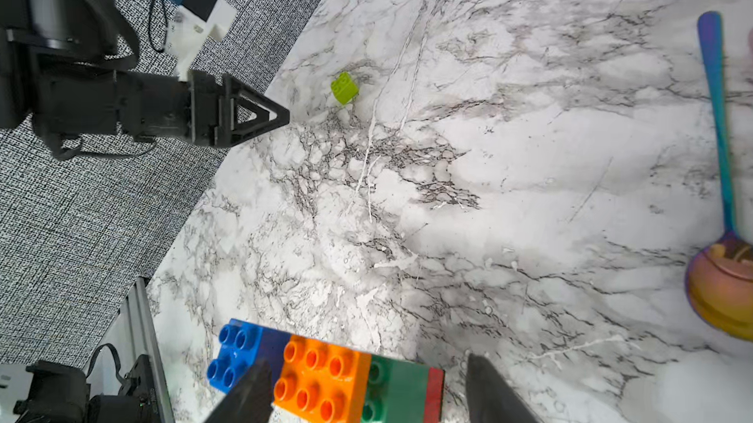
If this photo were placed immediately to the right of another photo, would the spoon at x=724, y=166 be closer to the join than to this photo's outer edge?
no
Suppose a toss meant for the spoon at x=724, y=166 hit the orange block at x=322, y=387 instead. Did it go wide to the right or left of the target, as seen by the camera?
left
